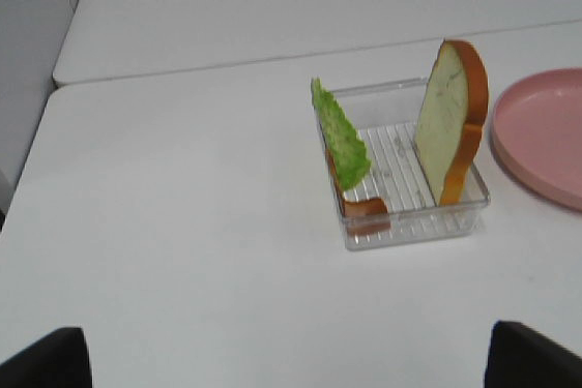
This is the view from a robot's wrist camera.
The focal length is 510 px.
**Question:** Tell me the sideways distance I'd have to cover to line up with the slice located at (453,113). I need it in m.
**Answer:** 0.152 meters to the right.

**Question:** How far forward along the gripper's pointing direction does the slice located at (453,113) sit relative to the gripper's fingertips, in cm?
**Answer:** 35.7 centimeters.

